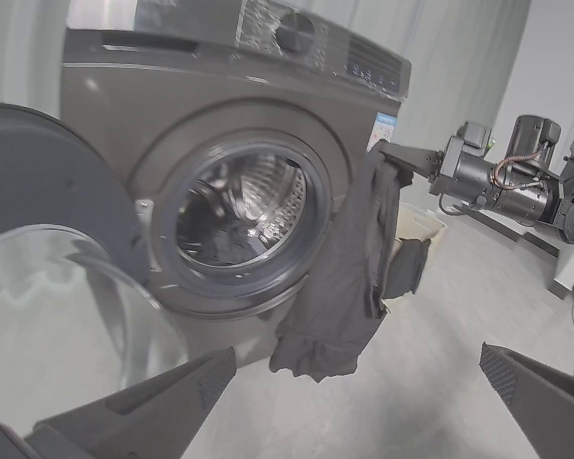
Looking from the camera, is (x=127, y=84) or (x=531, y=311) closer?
(x=127, y=84)

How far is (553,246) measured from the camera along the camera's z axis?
5.352ft

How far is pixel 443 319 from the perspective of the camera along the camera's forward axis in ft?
3.154

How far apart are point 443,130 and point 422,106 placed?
14.28 inches

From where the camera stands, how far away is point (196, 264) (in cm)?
55.0

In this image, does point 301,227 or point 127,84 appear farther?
point 301,227

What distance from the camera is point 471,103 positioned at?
1.500 meters

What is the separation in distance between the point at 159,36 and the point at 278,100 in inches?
7.59

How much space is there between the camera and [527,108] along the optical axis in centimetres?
152.4

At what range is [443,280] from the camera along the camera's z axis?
121.7cm

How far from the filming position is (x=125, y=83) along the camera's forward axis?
0.280 metres

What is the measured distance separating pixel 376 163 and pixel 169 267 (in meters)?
0.381

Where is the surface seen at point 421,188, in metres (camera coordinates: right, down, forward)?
(0.991, -0.306, 1.756)

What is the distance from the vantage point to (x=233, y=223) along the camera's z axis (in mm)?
797

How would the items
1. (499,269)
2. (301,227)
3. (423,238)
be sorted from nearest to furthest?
(301,227)
(423,238)
(499,269)

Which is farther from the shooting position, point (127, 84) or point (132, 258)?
point (132, 258)

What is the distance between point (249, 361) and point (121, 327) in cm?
50.8

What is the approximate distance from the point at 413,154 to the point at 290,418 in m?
0.684

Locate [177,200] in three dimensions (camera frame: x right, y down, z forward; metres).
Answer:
(-0.170, -0.042, 0.400)

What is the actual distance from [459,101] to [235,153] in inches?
70.80

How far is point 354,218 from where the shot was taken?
13.45 inches

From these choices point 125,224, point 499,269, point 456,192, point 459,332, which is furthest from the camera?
point 499,269

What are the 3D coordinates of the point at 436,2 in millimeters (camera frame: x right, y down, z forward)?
(703, -1201, 912)
